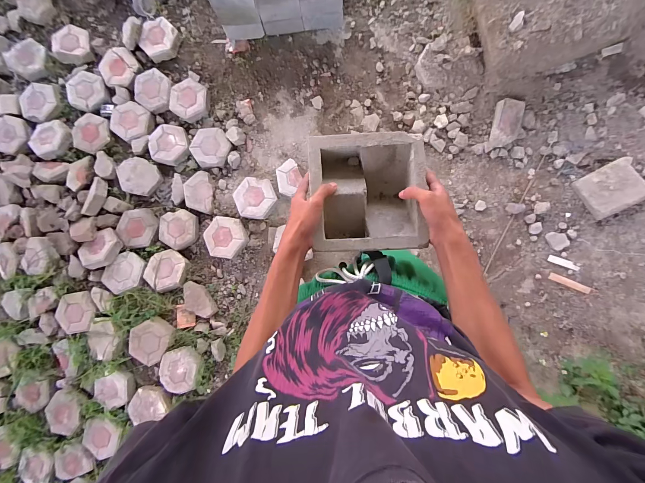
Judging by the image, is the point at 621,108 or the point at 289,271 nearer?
the point at 289,271

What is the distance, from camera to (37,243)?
1.437 meters

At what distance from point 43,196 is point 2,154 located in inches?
12.73

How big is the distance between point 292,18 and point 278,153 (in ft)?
2.098

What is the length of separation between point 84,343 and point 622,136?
8.530 feet

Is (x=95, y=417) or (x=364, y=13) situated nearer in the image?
(x=95, y=417)

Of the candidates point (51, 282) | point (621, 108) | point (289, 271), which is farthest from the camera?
point (51, 282)

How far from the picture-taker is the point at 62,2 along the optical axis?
154.1 cm

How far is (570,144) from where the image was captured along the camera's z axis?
134.7 centimetres

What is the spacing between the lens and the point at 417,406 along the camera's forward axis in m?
0.238

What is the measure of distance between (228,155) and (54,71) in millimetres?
1039

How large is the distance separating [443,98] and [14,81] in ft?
7.249

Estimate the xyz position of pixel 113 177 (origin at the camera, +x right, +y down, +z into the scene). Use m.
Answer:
(-1.069, -0.328, 1.507)

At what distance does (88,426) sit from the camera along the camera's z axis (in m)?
1.348

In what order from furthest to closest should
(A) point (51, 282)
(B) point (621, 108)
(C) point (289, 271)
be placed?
(A) point (51, 282) → (B) point (621, 108) → (C) point (289, 271)

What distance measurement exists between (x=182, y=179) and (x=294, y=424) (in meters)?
1.536

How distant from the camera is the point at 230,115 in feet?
5.050

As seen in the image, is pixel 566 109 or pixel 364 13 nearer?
pixel 566 109

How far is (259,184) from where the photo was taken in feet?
4.722

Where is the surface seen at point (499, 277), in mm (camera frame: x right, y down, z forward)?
(853, 172, 1421)

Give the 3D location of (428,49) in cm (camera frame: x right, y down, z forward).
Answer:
(50.4, -90.8, 139.4)

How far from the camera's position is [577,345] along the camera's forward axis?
50.29 inches

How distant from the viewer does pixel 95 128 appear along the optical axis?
1.529 m
